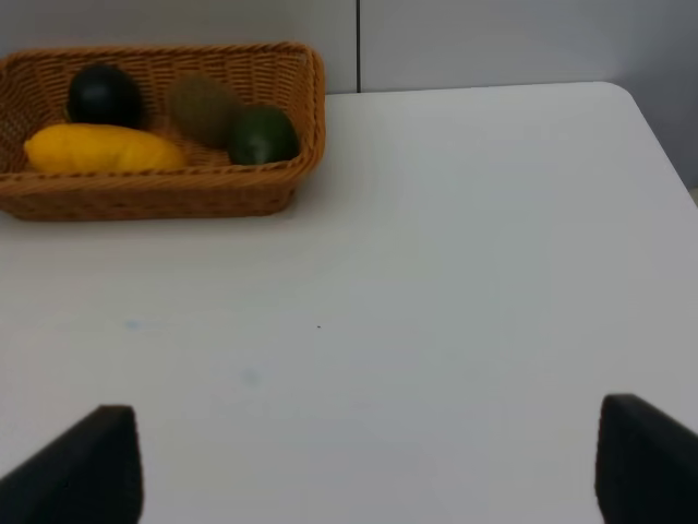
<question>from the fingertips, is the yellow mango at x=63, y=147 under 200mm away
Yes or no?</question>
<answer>no</answer>
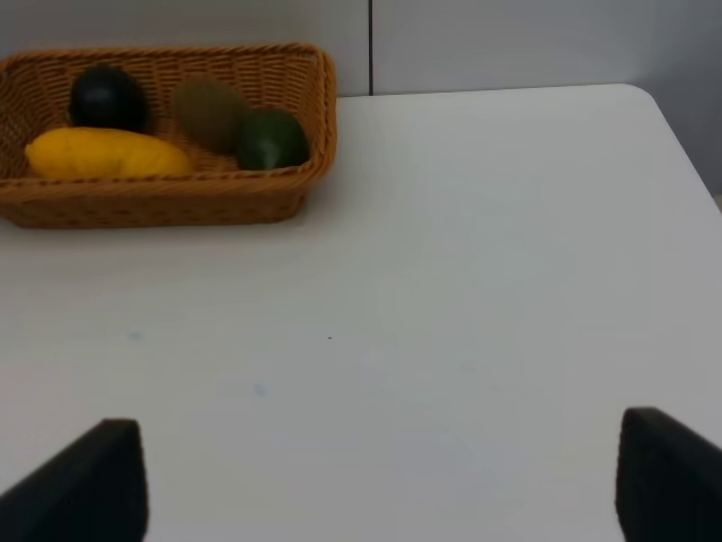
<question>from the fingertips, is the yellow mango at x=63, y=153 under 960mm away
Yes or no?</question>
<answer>yes</answer>
